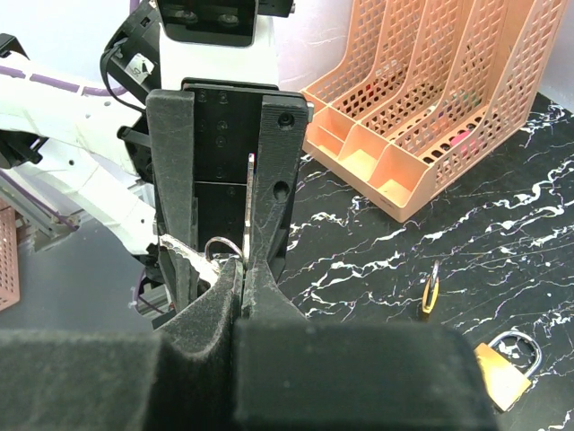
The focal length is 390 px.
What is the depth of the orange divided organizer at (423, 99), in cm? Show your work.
Real size ≈ 36.6 cm
Opposite edges: (348, 34), (517, 130)
Size in the image = √((517 − 348)² + (130 − 34)²) = 194 px
Depth = focal length × real size / size in the image = 390 × 36.6 / 194 = 73.6 cm
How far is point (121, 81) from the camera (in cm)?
28.3
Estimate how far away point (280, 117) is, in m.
0.18
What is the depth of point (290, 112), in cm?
18.1
